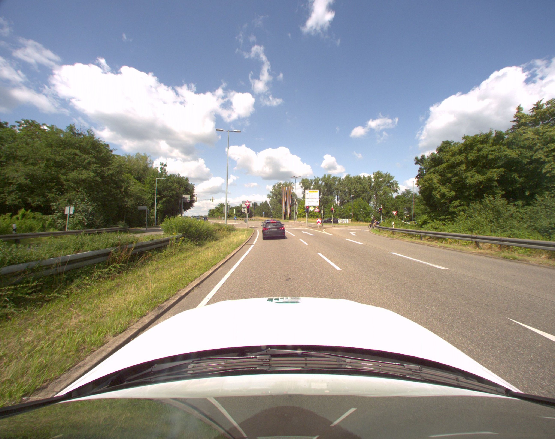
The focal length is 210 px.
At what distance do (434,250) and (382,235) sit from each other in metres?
8.16

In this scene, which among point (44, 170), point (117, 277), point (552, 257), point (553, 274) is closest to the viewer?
point (117, 277)

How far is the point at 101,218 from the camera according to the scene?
20623 millimetres

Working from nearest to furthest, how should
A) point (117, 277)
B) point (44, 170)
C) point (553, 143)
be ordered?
point (117, 277) → point (553, 143) → point (44, 170)

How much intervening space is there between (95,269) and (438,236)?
15.3 metres

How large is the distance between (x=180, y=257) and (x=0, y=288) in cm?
427

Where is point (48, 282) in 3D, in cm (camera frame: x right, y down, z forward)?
(-396, 107, 354)

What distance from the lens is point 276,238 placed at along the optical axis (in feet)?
51.3

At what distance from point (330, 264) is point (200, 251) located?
5.37m

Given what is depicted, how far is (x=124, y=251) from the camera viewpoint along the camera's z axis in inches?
202

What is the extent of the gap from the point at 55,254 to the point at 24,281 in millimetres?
719

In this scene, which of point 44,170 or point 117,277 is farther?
point 44,170

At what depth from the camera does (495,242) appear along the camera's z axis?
28.9 ft

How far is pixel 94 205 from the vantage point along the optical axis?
19678 mm

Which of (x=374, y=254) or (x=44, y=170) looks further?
(x=44, y=170)

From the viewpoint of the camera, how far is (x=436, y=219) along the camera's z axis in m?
23.3

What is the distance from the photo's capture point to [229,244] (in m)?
11.8

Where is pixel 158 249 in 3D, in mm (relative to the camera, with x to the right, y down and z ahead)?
(-4323, 1089, 7285)

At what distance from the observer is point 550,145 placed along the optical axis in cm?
1707

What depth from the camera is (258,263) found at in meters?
7.24

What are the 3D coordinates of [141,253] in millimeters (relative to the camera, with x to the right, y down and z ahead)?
(-4334, 1065, 6418)

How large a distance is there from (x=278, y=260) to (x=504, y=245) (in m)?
10.2

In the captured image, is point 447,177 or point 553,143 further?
point 447,177
